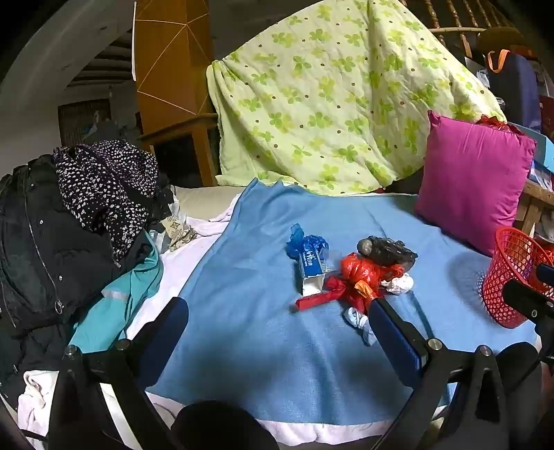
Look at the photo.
Please report the distance between the lens and the spot at pixel column 411, row 263. Answer in a sentence.
The range from the camera to the spot at pixel column 411, row 263 is 0.344 m.
how much further is the spot at pixel column 104, row 159 than the spot at pixel column 352, row 359 from the cam
Answer in a sentence.
The front-to-back separation from the spot at pixel column 352, row 359 back to the spot at pixel column 104, row 159 is 0.287 m.
Compute the depth of the spot at pixel column 268, row 223 in camera coordinates. Answer in a sentence.
The spot at pixel column 268, row 223 sits 0.719 m from the camera.
The spot at pixel column 455, row 224 and the spot at pixel column 296, row 206: which one is nearer to the camera? Answer in a sentence.
Between the spot at pixel column 455, row 224 and the spot at pixel column 296, row 206, the one closer to the camera is the spot at pixel column 455, row 224.
please estimate depth for the spot at pixel column 264, row 279
Answer in a sentence.
The camera is separated from the spot at pixel column 264, row 279 by 0.482 m.
In three-dimensional space, how far apart are the spot at pixel column 411, row 263 and the spot at pixel column 352, row 359? Answer in a sentence.
The straight-line distance between the spot at pixel column 411, row 263 and the spot at pixel column 352, row 359 is 0.206 m.
